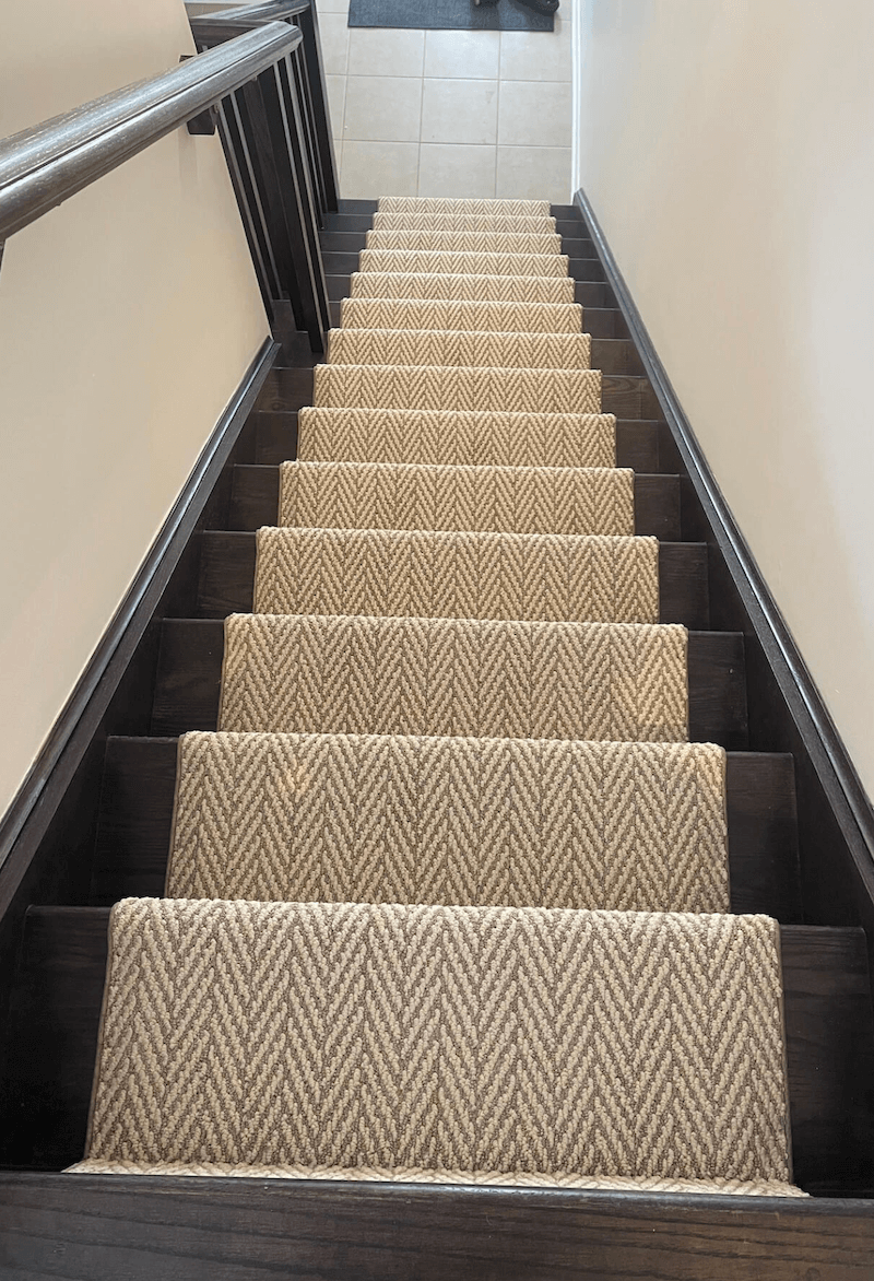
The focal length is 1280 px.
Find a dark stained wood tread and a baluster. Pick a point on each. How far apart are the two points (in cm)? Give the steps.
Dark stained wood tread: pixel (157, 774), depth: about 184.6 cm
Baluster: pixel (296, 200), depth: about 280.2 cm
Gap across the image: about 115.6 cm
Depth gap = 280.2 - 184.6 = 95.6 cm
Distance = sqrt(gap across the image^2 + depth gap^2) = sqrt(115.6^2 + 95.6^2) = 150.0 cm
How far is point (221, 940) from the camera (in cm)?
155.9
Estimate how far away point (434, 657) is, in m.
2.08
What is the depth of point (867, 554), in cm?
173.0
